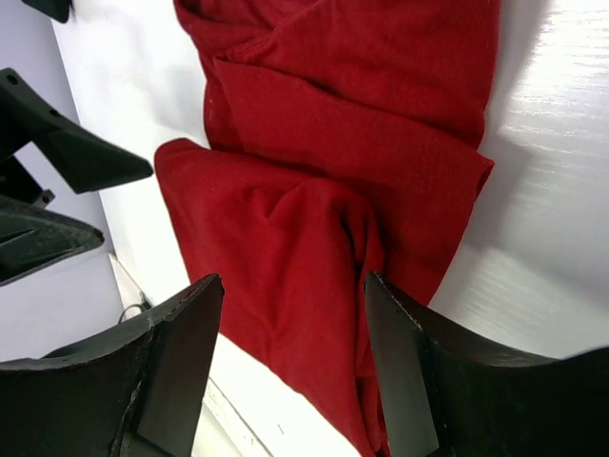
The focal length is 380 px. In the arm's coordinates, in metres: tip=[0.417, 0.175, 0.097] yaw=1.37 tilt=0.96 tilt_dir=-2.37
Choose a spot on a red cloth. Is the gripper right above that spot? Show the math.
Red cloth: pixel (343, 170)
Spot straight below the gripper: (337, 260)
Error right in the picture ≈ -0.020 m
Error up in the picture ≈ 0.032 m
Picture right, in the arm's axes = (cos(yaw), sin(yaw)) = (cos(1.37), sin(1.37)) = (0.199, 0.980)
Picture up, in the arm's axes = (-sin(yaw), cos(yaw)) = (-0.980, 0.199)
Move = error right × picture right + error up × picture up = -0.020 × (0.199, 0.980) + 0.032 × (-0.980, 0.199) = (-0.035, -0.013) m
Target = tip + move = (0.417, 0.175) + (-0.035, -0.013) = (0.382, 0.162) m
Distance to move = √((-0.035)² + (-0.013)²) = 0.037 m
Lined up (within 0.02 m)? 0.037 ≥ 0.02, so no
